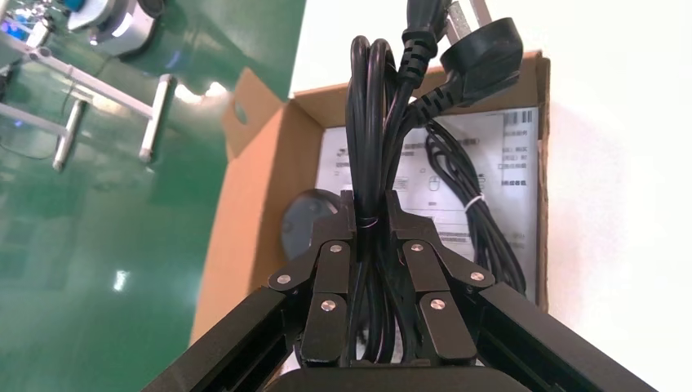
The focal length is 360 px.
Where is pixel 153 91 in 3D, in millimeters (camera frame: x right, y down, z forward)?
(-978, -550, 1785)

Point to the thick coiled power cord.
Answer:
(370,123)

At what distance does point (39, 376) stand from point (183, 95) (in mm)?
1400

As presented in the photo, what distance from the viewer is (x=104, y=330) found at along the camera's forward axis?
1467 millimetres

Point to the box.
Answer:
[245, 220]

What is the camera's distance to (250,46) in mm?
1582

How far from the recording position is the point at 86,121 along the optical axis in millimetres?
1999

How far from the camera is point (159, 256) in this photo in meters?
1.453

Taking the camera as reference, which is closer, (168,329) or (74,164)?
(168,329)

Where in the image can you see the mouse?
(305, 220)

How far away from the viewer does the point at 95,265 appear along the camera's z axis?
5.274ft

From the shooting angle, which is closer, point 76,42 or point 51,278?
point 51,278

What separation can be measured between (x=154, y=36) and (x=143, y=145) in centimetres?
71.3

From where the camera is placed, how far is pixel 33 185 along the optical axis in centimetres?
205.4

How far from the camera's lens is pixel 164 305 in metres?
1.370

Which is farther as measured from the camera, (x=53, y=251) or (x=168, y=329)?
(x=53, y=251)

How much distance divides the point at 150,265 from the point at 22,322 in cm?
86.8

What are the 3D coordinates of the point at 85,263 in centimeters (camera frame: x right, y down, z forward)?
(-122.0, 29.4, 163.9)

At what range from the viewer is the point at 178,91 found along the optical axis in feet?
5.600

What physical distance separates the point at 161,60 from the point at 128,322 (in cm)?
129.0
